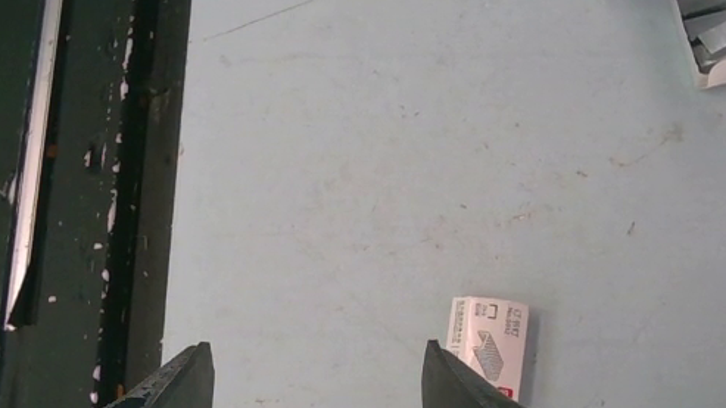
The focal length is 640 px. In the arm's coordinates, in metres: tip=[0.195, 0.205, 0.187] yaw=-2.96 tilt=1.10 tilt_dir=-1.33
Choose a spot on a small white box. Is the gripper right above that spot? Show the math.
Small white box: at (488, 330)
Where the gripper would land: (360, 394)
Error right in the picture ≈ 0.062 m
Error up in the picture ≈ 0.029 m
Picture right, in the arm's axes = (cos(yaw), sin(yaw)) = (cos(-2.96), sin(-2.96)) = (-0.984, -0.181)
Picture up, in the arm's axes = (-sin(yaw), cos(yaw)) = (0.181, -0.984)
Move = error right × picture right + error up × picture up = 0.062 × (-0.984, -0.181) + 0.029 × (0.181, -0.984) = (-0.056, -0.040) m
Goal = tip + move = (0.195, 0.205) + (-0.056, -0.040) = (0.139, 0.165) m
Distance to move = √((-0.056)² + (-0.040)²) = 0.069 m
Lined up (within 0.02 m)? 0.069 ≥ 0.02, so no
